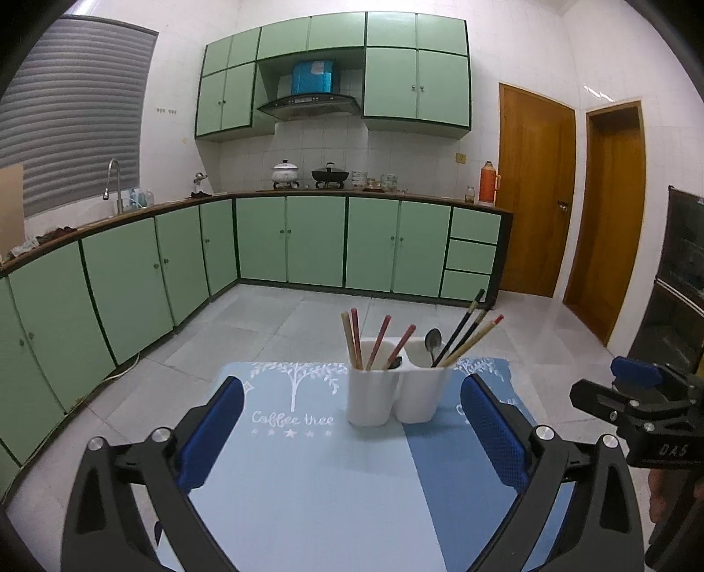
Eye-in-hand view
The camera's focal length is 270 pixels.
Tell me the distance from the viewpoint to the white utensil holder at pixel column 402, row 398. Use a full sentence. The distance between the lens and the white utensil holder at pixel column 402, row 398 is 0.37 m.
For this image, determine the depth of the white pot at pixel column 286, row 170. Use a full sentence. The white pot at pixel column 286, row 170 sits 1.97 m from the camera.
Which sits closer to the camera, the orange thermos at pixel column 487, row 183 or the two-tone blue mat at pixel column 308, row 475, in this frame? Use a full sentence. In the comparison between the orange thermos at pixel column 487, row 183 and the two-tone blue mat at pixel column 308, row 475, the closer to the camera is the two-tone blue mat.
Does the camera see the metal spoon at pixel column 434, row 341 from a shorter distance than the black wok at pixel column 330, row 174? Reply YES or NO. YES.
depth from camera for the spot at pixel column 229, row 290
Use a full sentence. The spot at pixel column 229, row 290 has a depth from the camera of 2.07 m.
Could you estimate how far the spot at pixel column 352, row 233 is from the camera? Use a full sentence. Looking through the camera, the spot at pixel column 352, row 233 is about 1.89 m away.
